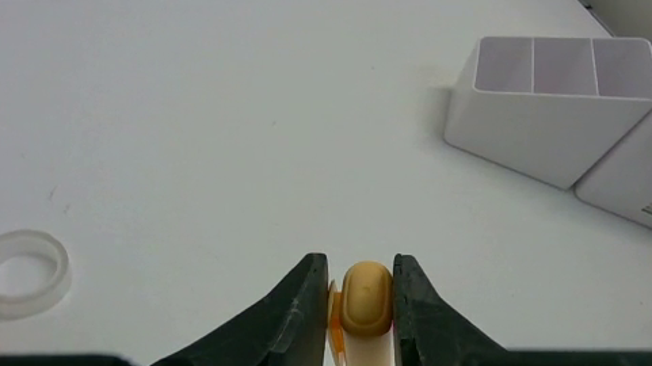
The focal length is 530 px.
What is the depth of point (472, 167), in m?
0.513
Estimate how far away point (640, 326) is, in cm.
46.4
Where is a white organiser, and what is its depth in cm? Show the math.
Position in the image: (542, 106)
Opposite edges: (449, 111), (647, 113)
Size in pixels = √((647 - 449)² + (113 - 111)²) = 198 px
True size ≈ 17.2 cm
Depth = focal length · true size / size in pixels = 530 · 17.2 / 198 = 46.0 cm
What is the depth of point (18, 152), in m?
0.369
